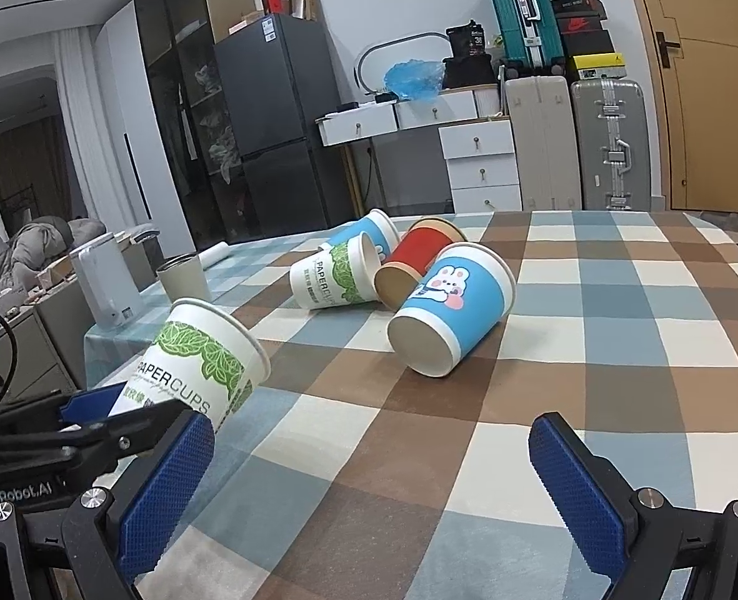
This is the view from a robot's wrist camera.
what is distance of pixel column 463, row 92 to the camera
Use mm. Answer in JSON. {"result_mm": 2411}
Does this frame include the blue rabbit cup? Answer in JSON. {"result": true}
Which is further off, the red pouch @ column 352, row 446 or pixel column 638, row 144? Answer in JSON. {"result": null}
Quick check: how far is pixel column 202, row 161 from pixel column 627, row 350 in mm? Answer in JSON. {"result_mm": 3715}
